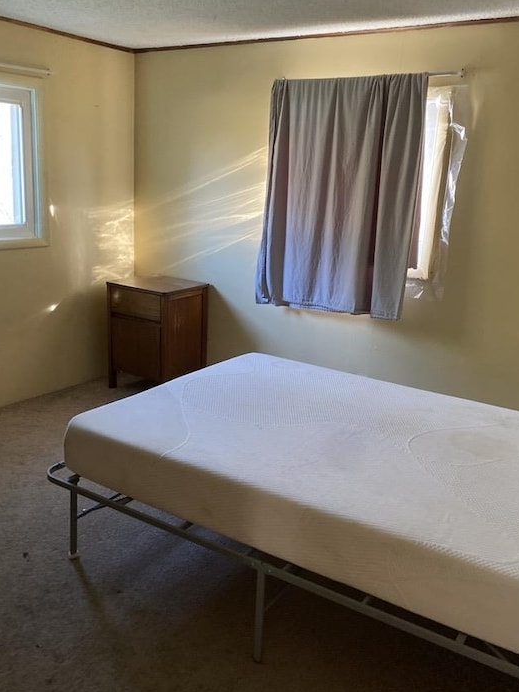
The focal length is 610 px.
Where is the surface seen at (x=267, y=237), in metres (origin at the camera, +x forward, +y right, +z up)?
(3.58, 0.05, 0.64)

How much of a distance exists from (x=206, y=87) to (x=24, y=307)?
1.78 meters

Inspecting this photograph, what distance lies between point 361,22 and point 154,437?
2.37 metres

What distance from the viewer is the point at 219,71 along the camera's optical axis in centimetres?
372

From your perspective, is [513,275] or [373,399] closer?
[373,399]

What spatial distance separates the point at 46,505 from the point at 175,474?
3.44 ft

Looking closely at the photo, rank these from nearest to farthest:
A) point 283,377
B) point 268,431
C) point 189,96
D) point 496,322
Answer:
point 268,431
point 283,377
point 496,322
point 189,96

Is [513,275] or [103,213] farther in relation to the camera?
[103,213]

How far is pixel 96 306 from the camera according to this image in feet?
13.6

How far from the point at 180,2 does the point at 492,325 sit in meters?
2.20

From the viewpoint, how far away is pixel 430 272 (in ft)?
10.8

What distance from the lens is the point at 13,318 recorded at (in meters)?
3.62

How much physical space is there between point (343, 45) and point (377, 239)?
108cm

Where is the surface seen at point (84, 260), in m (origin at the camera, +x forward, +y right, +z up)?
(3.98, -1.16, 0.57)

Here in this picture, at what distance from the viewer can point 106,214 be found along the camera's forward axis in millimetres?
4073

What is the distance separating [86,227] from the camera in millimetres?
3955

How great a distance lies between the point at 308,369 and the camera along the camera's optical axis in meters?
2.80

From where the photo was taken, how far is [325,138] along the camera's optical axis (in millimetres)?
3332

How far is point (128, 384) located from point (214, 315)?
0.75 meters

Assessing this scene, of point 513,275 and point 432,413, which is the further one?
point 513,275

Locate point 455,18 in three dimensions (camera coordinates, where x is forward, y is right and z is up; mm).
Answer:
(2934, 943, 1579)

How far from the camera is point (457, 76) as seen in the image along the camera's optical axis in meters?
3.06

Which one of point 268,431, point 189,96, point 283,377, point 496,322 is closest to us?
point 268,431
